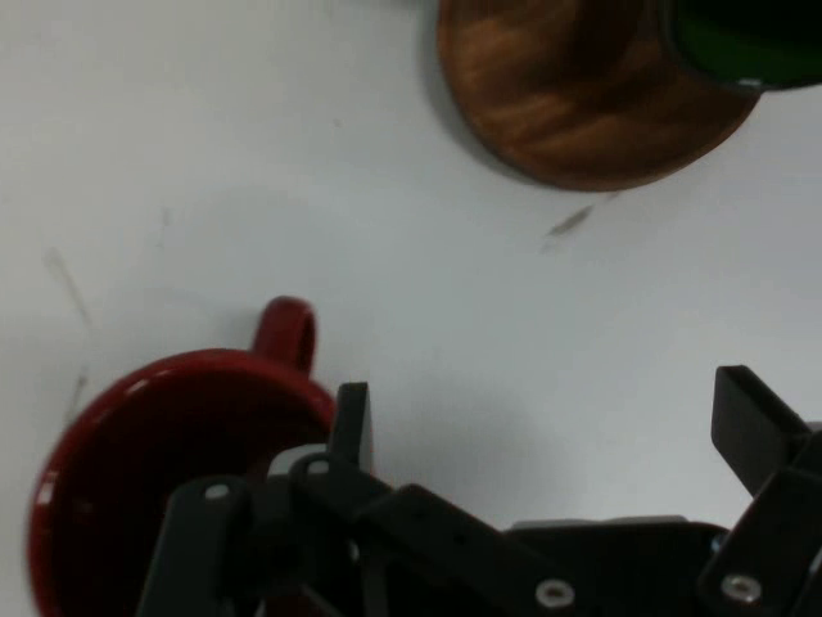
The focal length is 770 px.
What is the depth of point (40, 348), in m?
0.323
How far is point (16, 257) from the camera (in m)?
0.333
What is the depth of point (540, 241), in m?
0.337
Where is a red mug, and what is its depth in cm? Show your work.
Position in the image: (141, 477)
Edges: (31, 583), (315, 322)
Span in pixels = √((315 − 31)² + (583 − 322)²) = 386 px
True span ≈ 12.5 cm
Distance from the camera = focal length × true span ÷ span in pixels = 770 × 12.5 ÷ 386 = 24.9 cm
